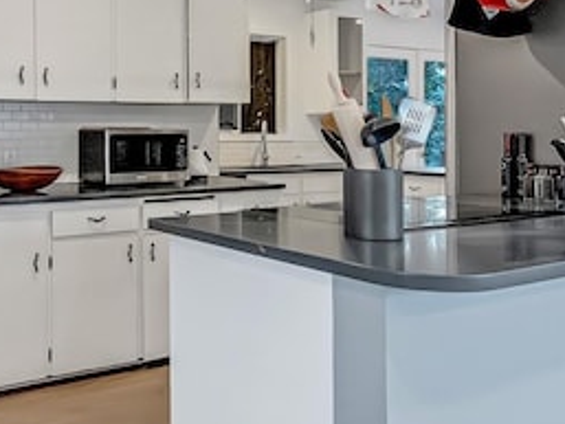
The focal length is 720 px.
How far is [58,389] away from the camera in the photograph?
3.22 metres

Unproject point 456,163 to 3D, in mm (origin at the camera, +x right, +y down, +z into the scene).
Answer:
(657, -202, 3001)

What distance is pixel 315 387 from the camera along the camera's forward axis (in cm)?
160

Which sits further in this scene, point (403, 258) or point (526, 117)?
point (526, 117)

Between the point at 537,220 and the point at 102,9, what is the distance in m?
2.38

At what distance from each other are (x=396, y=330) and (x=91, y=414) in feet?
6.21

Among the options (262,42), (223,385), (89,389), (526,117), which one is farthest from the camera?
(262,42)

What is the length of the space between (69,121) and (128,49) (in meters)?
0.53

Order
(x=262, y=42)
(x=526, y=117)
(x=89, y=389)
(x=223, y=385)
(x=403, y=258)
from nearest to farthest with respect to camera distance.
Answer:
(x=403, y=258), (x=223, y=385), (x=526, y=117), (x=89, y=389), (x=262, y=42)

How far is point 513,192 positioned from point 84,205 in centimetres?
180

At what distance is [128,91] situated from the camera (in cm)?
370

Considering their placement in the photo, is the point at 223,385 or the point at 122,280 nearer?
the point at 223,385

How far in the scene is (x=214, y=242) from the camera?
173 centimetres

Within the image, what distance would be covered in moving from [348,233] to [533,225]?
1.82ft

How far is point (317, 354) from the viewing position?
1585 millimetres

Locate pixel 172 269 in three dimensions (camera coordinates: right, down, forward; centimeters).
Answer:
(-31, 16, 201)

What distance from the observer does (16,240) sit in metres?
3.07

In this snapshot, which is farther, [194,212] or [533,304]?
[194,212]

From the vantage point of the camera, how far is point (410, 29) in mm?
6644

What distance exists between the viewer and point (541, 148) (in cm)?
272

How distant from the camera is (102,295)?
339cm

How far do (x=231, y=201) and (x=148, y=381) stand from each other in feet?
3.21

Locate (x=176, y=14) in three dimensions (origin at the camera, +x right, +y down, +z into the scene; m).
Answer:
(-0.57, -1.08, 3.83)
